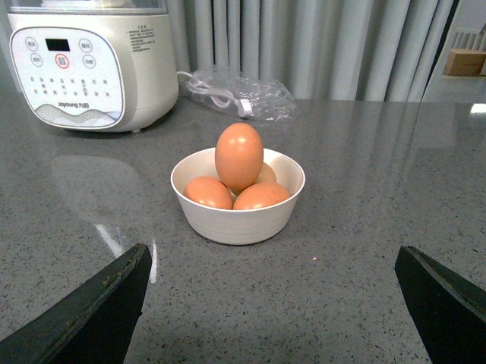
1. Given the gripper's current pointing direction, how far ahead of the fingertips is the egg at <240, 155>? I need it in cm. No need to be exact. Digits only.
16
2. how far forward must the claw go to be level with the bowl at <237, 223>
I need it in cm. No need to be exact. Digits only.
11
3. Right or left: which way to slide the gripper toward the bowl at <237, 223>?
left
